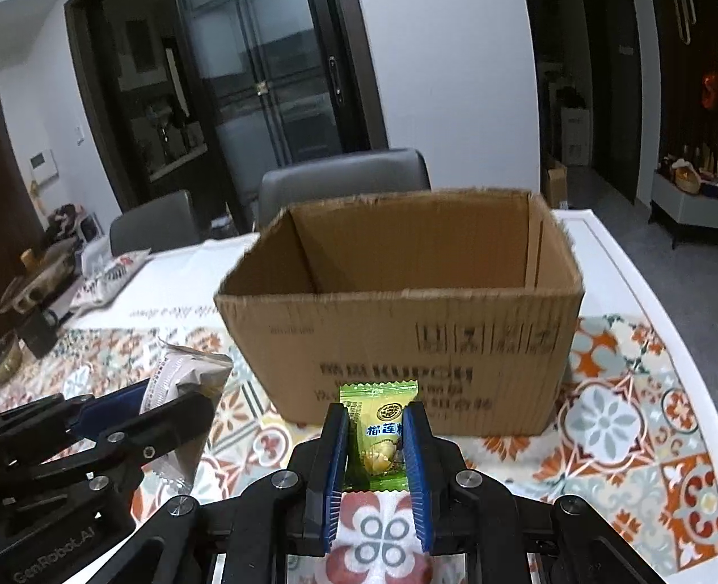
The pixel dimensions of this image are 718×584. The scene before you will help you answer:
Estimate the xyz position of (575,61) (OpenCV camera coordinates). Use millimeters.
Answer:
(2020, -2275, 2327)

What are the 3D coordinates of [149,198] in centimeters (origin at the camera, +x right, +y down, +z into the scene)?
(-129.1, -59.6, 182.5)

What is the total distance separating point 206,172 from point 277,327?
8.559 ft

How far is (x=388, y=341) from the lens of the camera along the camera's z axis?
0.202 m

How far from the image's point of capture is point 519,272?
0.308m

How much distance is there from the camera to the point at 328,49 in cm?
113.9

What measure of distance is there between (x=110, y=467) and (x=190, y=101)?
12.352ft

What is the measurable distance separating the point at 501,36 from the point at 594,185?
2.059m

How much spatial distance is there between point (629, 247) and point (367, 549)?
212.8 centimetres

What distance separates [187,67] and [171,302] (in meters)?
1.363

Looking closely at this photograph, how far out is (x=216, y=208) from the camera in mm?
2502

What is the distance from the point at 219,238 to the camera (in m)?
2.256

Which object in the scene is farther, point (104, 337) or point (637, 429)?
point (104, 337)

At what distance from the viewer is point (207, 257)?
2.234 feet

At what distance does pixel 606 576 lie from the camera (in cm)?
3.7

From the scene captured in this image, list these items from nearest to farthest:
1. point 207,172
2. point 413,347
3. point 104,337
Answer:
point 413,347 < point 104,337 < point 207,172

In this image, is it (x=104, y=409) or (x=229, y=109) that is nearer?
(x=104, y=409)

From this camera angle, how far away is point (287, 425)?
30.5 centimetres

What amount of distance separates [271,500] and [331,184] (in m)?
0.675

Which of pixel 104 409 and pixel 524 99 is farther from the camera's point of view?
pixel 524 99

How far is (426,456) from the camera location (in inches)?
3.19

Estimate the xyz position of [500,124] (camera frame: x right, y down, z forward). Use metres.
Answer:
(0.515, -0.634, 1.122)

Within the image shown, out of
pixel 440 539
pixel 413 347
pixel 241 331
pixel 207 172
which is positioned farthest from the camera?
pixel 207 172
